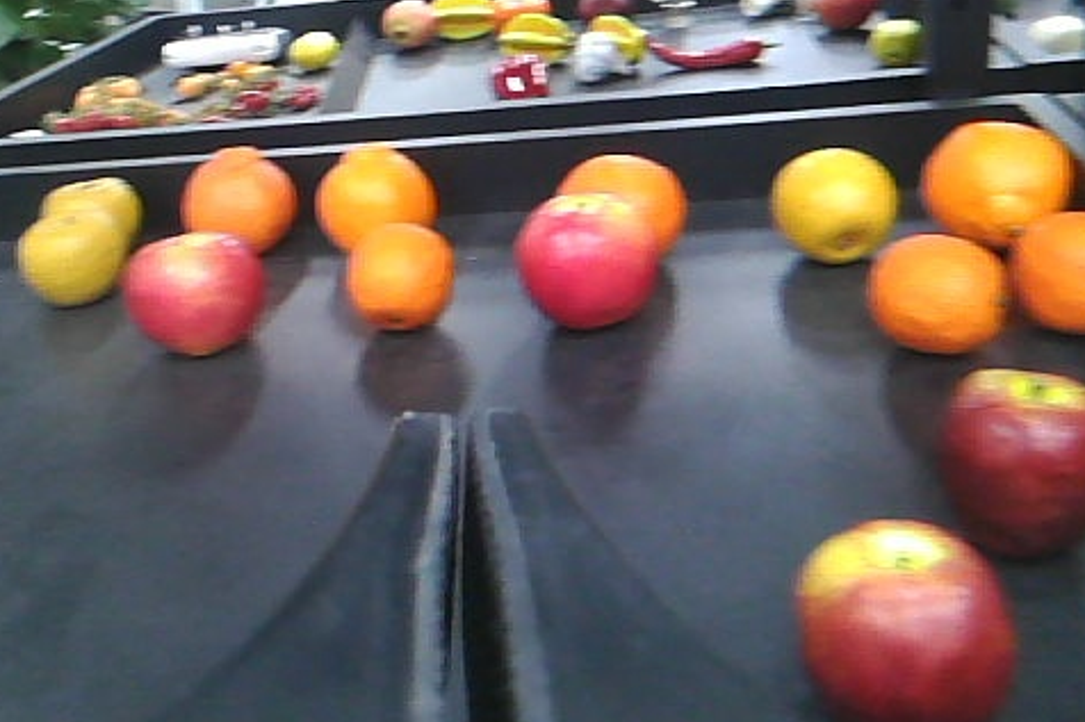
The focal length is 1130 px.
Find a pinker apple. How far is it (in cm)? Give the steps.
Pixel: (197, 283)
Edges: (124, 293), (263, 293)
Size in pixels = 263 - 124 = 139 px
True size ≈ 9.6 cm
Distance from the camera = focal length × true size / size in pixels = 1130 × 9.6 / 139 = 78.0 cm
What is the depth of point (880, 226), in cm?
81.0
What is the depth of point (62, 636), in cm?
54.7
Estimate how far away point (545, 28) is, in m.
1.503
